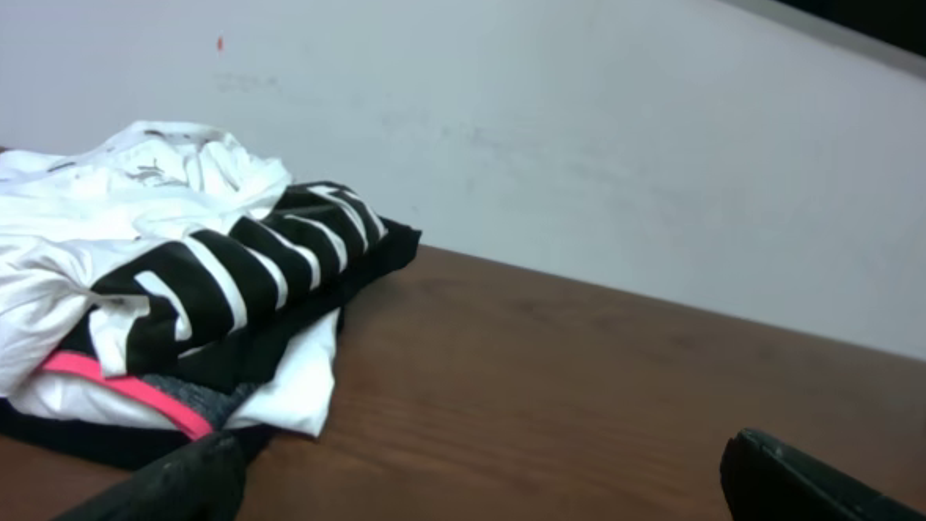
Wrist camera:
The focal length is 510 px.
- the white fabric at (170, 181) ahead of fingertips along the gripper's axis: 24.2 centimeters.
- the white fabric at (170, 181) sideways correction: Left: 20.0 centimeters.
